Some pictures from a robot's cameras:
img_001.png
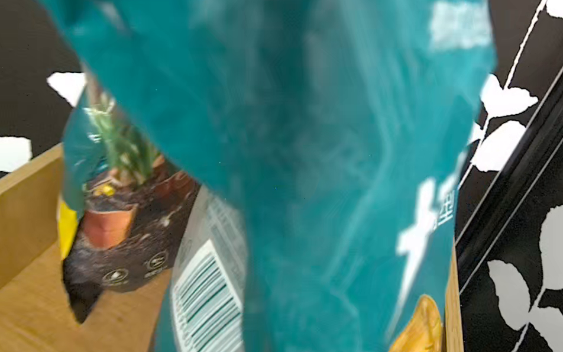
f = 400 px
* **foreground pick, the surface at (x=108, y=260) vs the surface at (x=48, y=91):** the surface at (x=108, y=260)
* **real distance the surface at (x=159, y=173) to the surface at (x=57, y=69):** 0.24 m
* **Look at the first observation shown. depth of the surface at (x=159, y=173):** 0.26 m
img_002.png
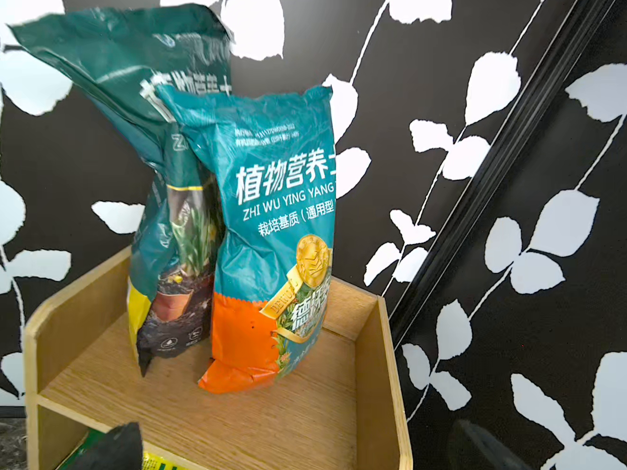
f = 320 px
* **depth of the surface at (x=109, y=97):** 0.22 m
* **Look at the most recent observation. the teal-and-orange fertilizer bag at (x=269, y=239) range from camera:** 0.29 m
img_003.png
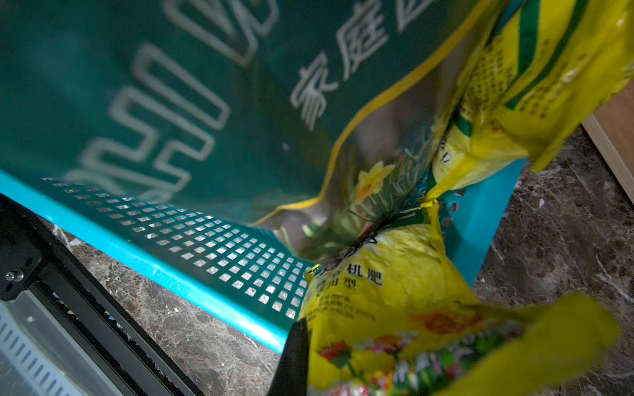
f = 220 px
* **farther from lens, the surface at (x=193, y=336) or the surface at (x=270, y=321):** the surface at (x=193, y=336)
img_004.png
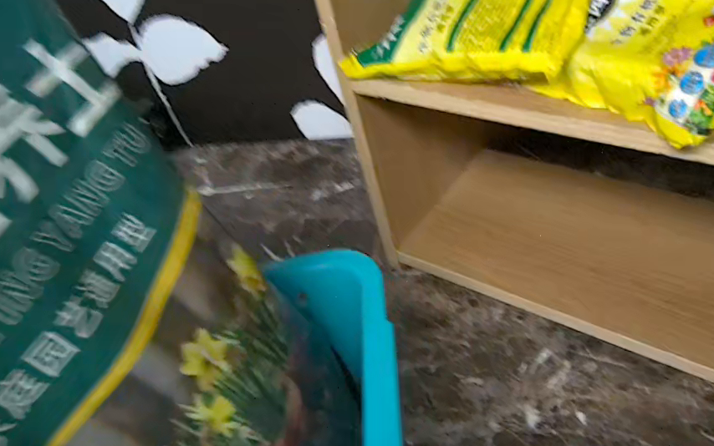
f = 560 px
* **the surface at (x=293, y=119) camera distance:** 0.70 m
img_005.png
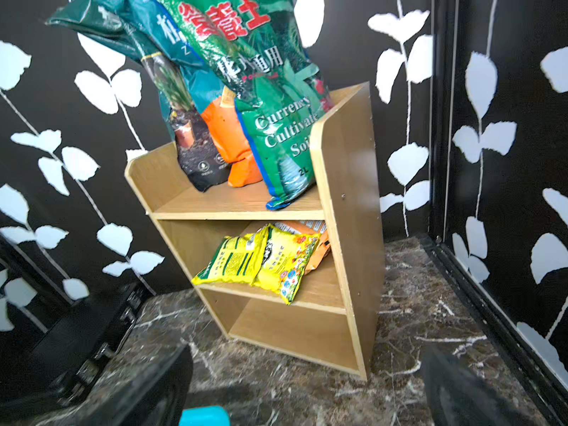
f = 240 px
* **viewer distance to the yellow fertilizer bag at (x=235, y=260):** 0.43 m
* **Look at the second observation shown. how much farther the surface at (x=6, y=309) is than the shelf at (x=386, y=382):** 0.10 m
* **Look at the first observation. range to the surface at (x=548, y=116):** 0.48 m
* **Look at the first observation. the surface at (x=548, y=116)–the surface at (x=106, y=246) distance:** 0.51 m
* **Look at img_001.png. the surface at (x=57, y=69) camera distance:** 0.41 m
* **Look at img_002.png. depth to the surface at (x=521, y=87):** 0.54 m
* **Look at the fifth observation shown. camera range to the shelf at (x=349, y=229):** 0.29 m
